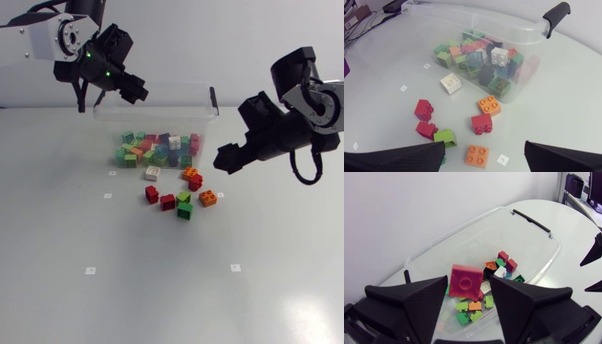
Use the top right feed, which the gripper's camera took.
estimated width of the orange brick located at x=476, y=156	3.2 centimeters
